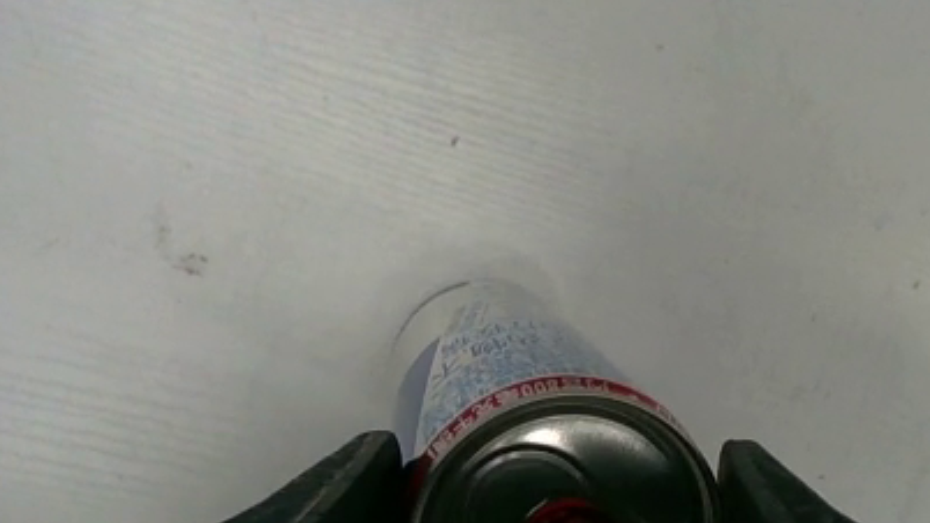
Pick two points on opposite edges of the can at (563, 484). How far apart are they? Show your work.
Actual span ≈ 4.6 cm
Endpoints: (412, 490), (713, 480)
Span in the image = √((713 - 412)² + (490 - 480)²) = 301 px
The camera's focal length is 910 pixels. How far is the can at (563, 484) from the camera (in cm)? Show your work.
Distance = focal length · actual span / span in the image = 910 · 4.6 / 301 = 13.9 cm
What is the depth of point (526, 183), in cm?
27.8
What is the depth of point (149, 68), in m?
0.252
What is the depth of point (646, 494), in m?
0.141
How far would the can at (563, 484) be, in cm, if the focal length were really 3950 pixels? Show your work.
Distance = focal length · actual span / span in the image = 3950 · 4.6 / 301 = 60.4 cm
